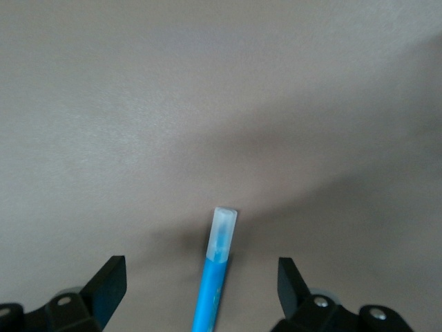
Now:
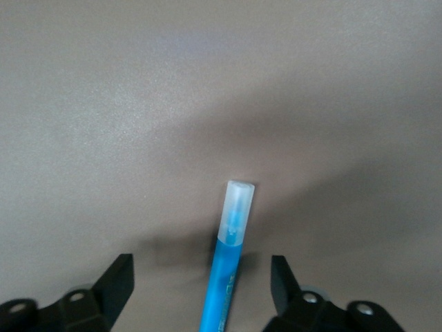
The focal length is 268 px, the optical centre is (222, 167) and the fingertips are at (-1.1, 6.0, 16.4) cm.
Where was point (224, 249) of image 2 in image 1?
[212, 265]
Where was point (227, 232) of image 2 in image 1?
[213, 251]
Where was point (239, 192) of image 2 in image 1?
[224, 218]
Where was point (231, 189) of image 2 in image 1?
[217, 215]
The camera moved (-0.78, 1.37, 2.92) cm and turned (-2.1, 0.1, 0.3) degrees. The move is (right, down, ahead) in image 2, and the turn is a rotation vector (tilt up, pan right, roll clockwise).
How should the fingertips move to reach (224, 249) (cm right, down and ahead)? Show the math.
Same point in image 1: (212, 265)
Lens distortion: small
Corrected for the turn = (212, 265) rotated by (2.1, -0.1, -0.3) degrees = (212, 254)
Shift in x = 212 - 224 = -12 px
Pixels from centre = 212 - 222 = -10 px
Depth = (focal length · move right - pixels from centre · move ahead) / shift = (268 · (-0.78) - (-10) · 2.92) / (-12) = (-209.04 - (-29.2)) / (-12) = -179.84 / (-12) = 15.0 cm
Right of the camera = (x - centre x) · depth / focal length = (224 - 222) · 15.0 / 268 = 0.1 cm
Down from the camera = (y - centre y) · depth / focal length = (249 - 167) · 15.0 / 268 = 4.6 cm
From the fingertips = (right, down, depth) - fingertips = (0.1, 4.6, 15.0) - (-1.1, 6.0, 16.4) = (1.2, -1.4, -1.4) cm
Between the fingers? maybe
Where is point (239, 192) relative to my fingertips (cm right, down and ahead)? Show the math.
Same point in image 1: (224, 218)
Lens distortion: small
Corrected for the turn = (224, 218) rotated by (2.1, -0.1, -0.3) degrees = (224, 208)
Shift in y = 208 - 192 = 16 px
Pixels from centre = 208 - 167 = 41 px
Depth = (focal length · move down - pixels from centre · move ahead) / shift = (268 · 1.37 - 41 · 2.92) / 16 = (367.16 - 119.72) / 16 = 247.44 / 16 = 15.5 cm
Right of the camera = (x - centre x) · depth / focal length = (239 - 222) · 15.5 / 268 = 1.0 cm
Down from the camera = (y - centre y) · depth / focal length = (192 - 167) · 15.5 / 268 = 1.4 cm
From the fingertips = (right, down, depth) - fingertips = (1.0, 1.4, 15.5) - (-1.1, 6.0, 16.4) = (2.1, -4.6, -0.9) cm
Between the fingers? no
